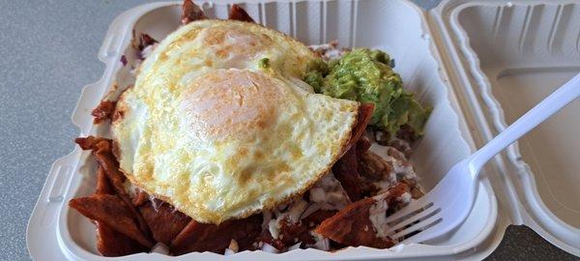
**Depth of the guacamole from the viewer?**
0.418 m.

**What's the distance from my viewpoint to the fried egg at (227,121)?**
0.368 m.

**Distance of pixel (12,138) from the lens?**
0.434 m.

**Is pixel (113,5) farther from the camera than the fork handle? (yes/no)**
Yes.

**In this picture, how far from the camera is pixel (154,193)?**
0.374 m.

